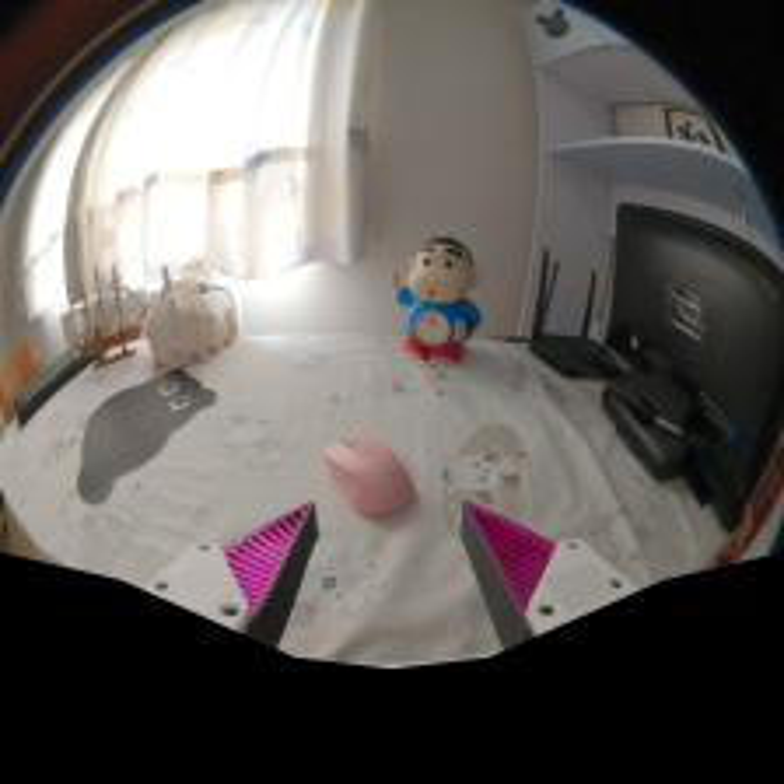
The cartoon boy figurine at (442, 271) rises 206mm from the table.
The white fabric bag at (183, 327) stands 142mm high.
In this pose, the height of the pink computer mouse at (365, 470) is 38mm.
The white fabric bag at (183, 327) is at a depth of 453mm.
